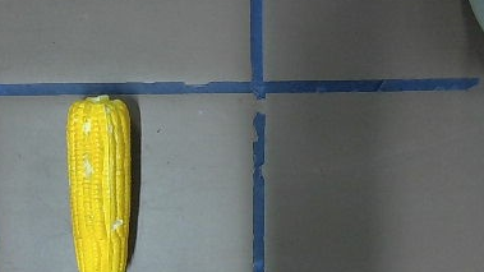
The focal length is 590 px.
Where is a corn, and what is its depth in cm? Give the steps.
Position in the image: (100, 199)
Opposite edges: (70, 205), (129, 205)
Apparent span = 129 − 70 = 59 px
Actual span ≈ 4.7 cm
Distance = focal length × actual span / apparent span = 590 × 4.7 / 59 = 47.0 cm
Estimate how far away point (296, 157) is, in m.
0.51
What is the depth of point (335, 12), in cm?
48.9
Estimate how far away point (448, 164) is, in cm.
50.2
